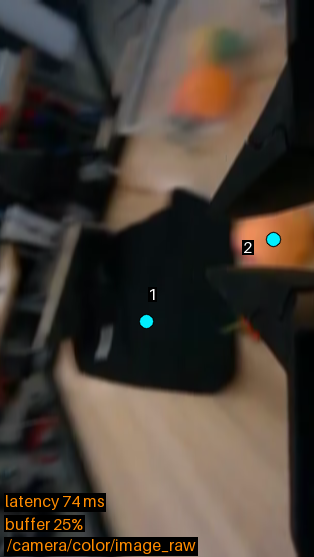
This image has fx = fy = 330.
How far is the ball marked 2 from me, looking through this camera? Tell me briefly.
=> It's roughly 22.4 cm from the lens.
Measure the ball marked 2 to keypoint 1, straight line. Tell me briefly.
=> About 22.7 cm apart.
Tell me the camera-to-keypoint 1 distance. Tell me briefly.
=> Roughly 41.5 cm.
